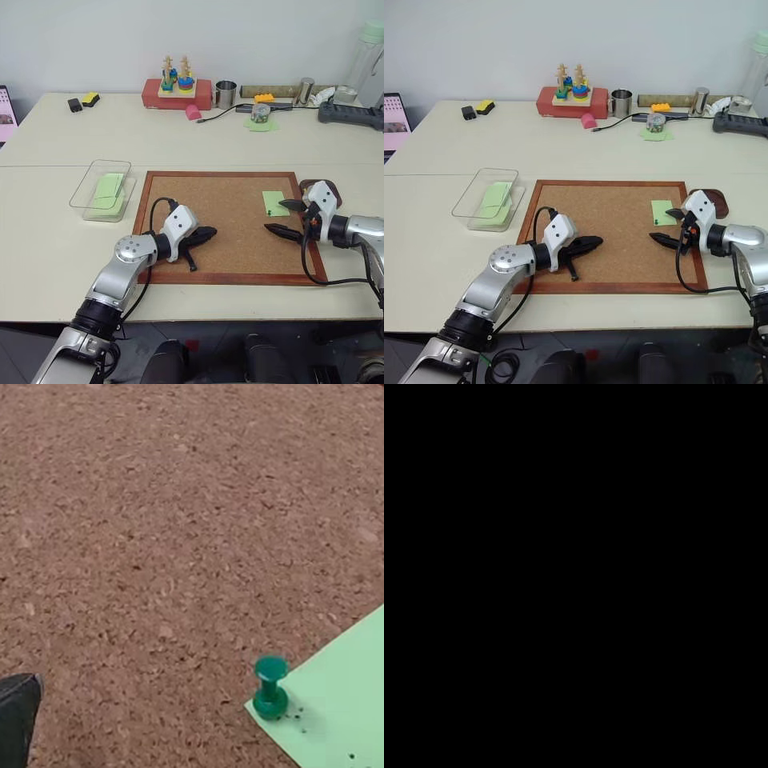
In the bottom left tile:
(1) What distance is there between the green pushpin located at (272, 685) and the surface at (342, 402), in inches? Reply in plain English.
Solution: Taking depth into account, the green pushpin located at (272, 685) and the surface at (342, 402) are 5.1 inches apart.
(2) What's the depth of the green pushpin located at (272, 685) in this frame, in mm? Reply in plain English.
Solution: The z-distance from the camera to the green pushpin located at (272, 685) is 119 millimeters.
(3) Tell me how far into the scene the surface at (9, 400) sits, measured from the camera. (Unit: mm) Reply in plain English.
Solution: The camera sees the surface at (9, 400) at a depth of 214 millimeters.
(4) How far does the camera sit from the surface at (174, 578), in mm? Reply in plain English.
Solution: From where the picture was taken, the surface at (174, 578) is about 153 millimeters away.
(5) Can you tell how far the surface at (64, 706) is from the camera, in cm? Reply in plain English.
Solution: Along the camera's viewing axis, the surface at (64, 706) is 12.7 centimeters out.
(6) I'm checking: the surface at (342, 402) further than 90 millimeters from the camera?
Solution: yes
